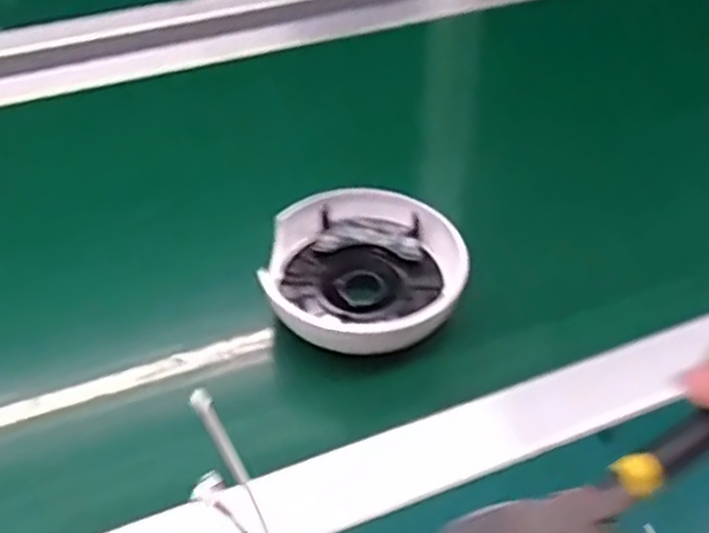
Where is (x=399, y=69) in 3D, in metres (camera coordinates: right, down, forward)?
(0.051, -0.225, 0.895)

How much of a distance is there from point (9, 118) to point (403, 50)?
42.2 centimetres

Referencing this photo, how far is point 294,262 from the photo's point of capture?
1.573 feet

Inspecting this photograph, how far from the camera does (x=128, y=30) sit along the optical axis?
0.802m

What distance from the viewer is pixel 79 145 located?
801 millimetres

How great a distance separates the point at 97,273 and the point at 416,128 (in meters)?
0.396

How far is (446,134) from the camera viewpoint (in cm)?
94.0

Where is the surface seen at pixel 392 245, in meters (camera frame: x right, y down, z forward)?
(0.024, -0.013, 0.480)

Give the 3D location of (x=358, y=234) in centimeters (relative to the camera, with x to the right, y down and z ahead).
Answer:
(0.2, -2.0, 48.7)

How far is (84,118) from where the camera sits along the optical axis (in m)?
0.799

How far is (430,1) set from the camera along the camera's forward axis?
2.606 feet

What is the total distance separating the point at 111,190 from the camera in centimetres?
81.2

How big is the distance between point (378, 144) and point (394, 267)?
1.515ft

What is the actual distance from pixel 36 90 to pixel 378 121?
1.198ft

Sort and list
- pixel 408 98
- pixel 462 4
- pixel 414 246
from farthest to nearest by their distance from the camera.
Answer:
pixel 408 98
pixel 462 4
pixel 414 246

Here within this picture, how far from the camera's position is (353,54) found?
0.878 meters

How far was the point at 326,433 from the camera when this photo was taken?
51.7 cm

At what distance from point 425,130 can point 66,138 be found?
1.316ft

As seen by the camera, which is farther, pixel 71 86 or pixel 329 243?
pixel 71 86

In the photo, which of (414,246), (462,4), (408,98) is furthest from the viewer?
(408,98)

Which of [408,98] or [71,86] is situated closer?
[71,86]

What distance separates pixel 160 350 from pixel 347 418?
385mm
